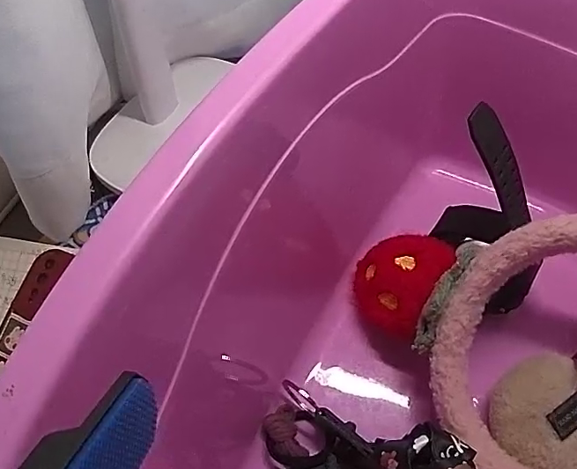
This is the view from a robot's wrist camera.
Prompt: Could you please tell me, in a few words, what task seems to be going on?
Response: Sorting or collecting small accessories

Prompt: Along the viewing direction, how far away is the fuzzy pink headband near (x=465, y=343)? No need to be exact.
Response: roughly 246mm

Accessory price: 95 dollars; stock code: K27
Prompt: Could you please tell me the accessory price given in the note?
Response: 95 dollars

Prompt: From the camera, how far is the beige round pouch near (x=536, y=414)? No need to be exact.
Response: roughly 238mm

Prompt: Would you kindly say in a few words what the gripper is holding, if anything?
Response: Nothing visible

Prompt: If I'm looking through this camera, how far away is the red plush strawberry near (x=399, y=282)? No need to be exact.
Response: roughly 274mm

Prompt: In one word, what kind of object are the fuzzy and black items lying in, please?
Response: Bin

